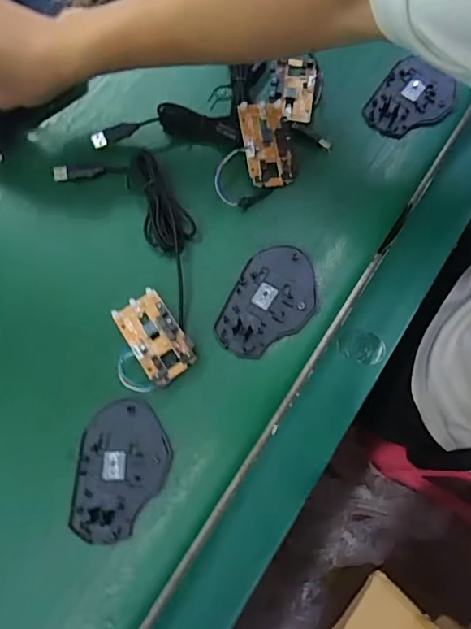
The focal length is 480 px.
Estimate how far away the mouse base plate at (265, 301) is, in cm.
43.3
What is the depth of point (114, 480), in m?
0.389
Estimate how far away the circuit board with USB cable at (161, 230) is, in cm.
43.6
